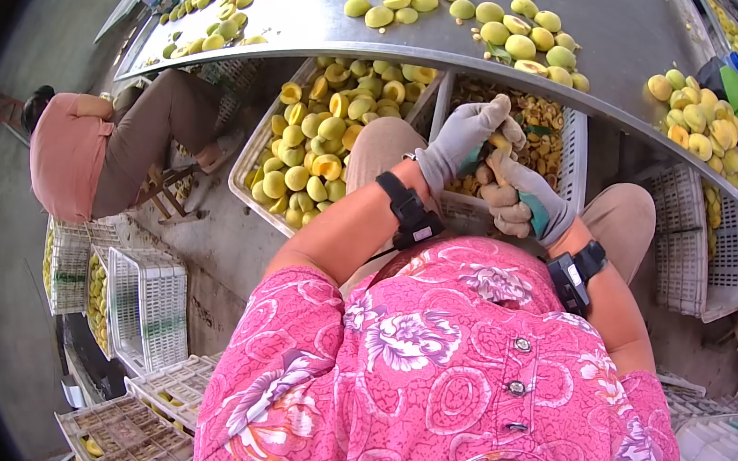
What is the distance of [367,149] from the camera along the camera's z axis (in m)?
0.458

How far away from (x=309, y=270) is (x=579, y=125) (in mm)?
664

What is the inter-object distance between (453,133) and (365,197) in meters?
0.130

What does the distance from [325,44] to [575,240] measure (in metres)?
0.582

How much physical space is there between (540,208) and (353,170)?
12.06 inches

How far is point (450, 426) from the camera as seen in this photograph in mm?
135

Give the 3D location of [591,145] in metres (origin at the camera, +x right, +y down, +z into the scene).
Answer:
(0.887, -0.358, 0.872)

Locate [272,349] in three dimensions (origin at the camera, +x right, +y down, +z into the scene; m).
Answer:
(-0.069, 0.081, 0.180)

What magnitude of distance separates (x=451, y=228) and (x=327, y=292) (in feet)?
2.057

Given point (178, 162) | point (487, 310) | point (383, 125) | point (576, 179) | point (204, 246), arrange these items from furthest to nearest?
point (178, 162) > point (204, 246) > point (576, 179) > point (383, 125) > point (487, 310)

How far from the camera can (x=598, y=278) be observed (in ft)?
0.864

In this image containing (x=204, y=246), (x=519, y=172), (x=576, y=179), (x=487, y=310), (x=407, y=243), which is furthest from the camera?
(x=204, y=246)

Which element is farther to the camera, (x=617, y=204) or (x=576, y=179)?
(x=576, y=179)

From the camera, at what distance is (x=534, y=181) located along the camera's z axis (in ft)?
0.967

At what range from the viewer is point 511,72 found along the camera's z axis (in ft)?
1.230

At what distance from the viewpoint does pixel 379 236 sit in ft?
1.133

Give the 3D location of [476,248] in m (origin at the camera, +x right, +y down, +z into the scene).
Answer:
(0.128, 0.021, 0.328)

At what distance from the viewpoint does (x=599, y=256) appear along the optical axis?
0.266 m

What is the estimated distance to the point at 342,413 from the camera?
0.137 metres

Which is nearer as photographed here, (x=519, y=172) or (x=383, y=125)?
(x=519, y=172)

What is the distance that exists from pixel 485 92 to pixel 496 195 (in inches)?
21.14

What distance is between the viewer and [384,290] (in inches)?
9.91
